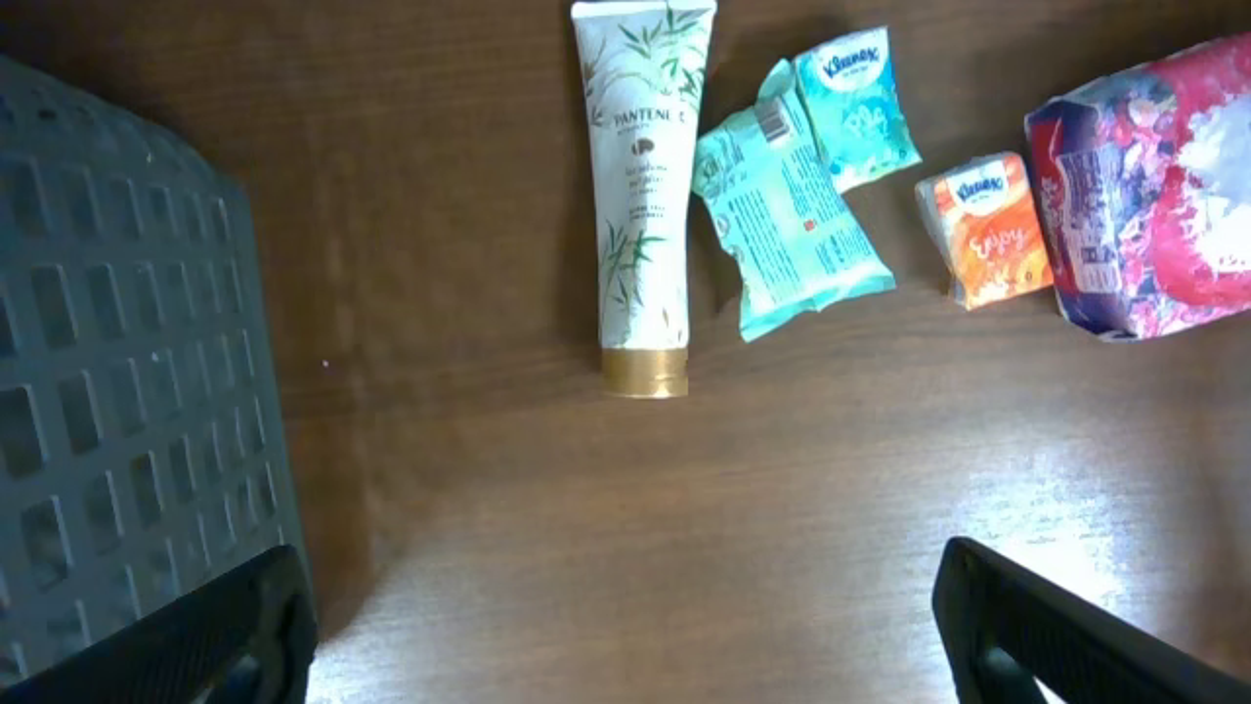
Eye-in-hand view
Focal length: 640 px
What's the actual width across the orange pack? 5.5 centimeters
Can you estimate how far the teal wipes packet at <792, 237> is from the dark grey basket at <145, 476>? 30.4 centimeters
